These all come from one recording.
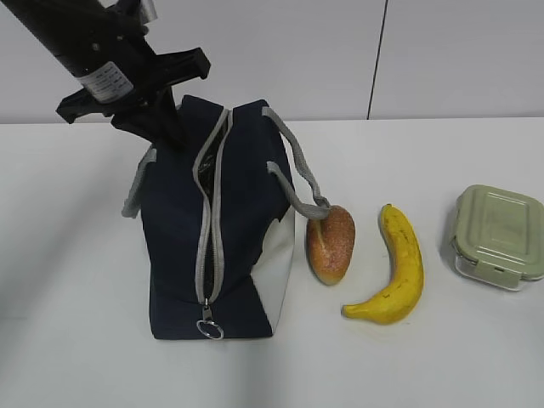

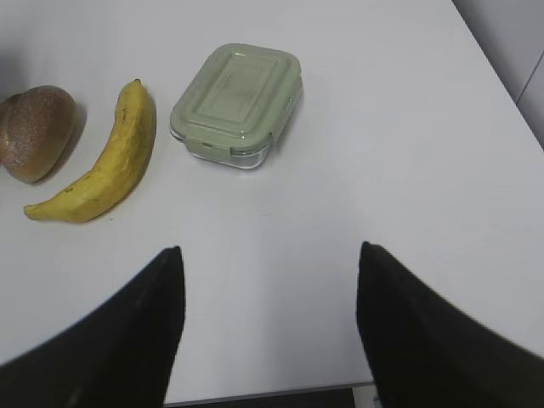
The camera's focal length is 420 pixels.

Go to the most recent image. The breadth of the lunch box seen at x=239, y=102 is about 10.9cm.
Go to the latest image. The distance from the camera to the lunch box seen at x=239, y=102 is 39.8cm.
